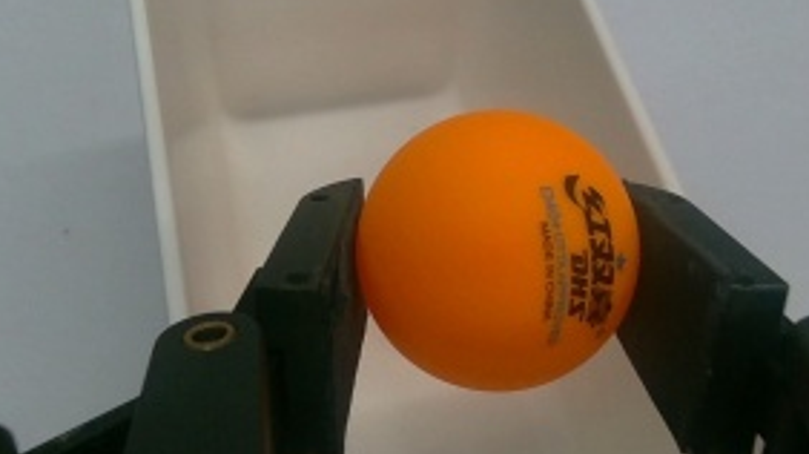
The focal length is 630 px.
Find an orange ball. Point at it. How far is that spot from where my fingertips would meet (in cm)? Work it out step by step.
Where the fingertips would meet: at (480, 235), depth ≈ 11.2 cm
Orange ball: at (497, 237), depth ≈ 8.3 cm
Ahead = object depth − fingertip depth = 8.3 − 11.2 = -2.9 cm
Right of the fingertips ≈ 0.0 cm
Down from the fingertips ≈ 0.0 cm
Straight-line distance = √(ahead² + right² + down²) = √((-2.9)² + 0.0² + 0.0²) = 2.9 cm
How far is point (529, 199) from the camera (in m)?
0.084
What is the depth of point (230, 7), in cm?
18.8
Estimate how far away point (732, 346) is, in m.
0.075
